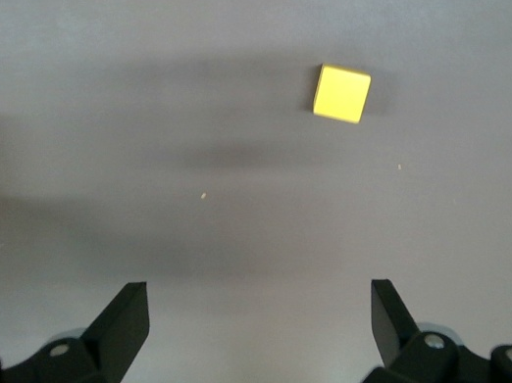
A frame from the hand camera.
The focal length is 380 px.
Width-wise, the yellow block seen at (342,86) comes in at 51 mm.
